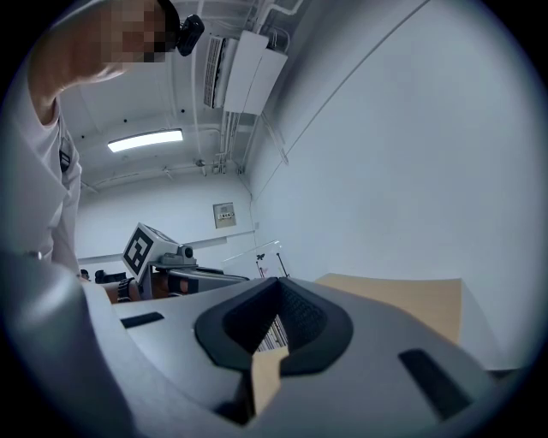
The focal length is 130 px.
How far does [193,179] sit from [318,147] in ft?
8.996

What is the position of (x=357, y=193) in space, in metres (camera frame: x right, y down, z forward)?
(0.546, -0.156, 0.783)

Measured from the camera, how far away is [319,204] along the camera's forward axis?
111.3cm

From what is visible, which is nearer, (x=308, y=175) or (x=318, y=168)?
(x=318, y=168)

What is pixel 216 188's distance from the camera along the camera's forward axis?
273.3cm

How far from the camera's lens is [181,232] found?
232.5 centimetres

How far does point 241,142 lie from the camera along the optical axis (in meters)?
2.329

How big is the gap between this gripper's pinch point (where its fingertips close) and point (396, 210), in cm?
82.2

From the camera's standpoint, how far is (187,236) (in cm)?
236.0

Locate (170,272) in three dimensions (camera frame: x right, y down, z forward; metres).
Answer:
(-0.131, 0.069, 0.127)

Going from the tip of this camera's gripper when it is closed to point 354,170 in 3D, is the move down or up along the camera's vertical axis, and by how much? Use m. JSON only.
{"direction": "up", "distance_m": 0.364}

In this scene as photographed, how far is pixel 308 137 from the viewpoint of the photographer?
1085 millimetres

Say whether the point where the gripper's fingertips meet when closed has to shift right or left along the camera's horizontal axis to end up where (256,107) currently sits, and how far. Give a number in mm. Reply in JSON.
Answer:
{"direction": "left", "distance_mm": 248}

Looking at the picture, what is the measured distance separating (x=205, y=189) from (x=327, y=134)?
2644mm

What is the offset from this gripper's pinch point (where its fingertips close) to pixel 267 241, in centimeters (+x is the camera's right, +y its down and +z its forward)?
(-15.5, 41.1, 227.6)

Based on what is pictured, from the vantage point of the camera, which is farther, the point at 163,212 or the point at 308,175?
the point at 163,212

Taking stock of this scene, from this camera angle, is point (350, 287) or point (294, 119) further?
point (294, 119)

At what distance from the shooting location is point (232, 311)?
59 millimetres

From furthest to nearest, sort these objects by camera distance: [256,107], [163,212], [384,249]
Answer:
[163,212]
[256,107]
[384,249]

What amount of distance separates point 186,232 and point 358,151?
9.872ft

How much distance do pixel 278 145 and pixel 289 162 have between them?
1.032ft

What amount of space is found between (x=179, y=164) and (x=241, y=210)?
1706 millimetres

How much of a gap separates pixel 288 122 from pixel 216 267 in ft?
9.288

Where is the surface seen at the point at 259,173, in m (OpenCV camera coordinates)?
(-0.315, -0.798, 2.284)

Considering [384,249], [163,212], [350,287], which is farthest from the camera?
[163,212]

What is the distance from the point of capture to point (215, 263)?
2.491 m

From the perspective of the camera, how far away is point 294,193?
1425 millimetres
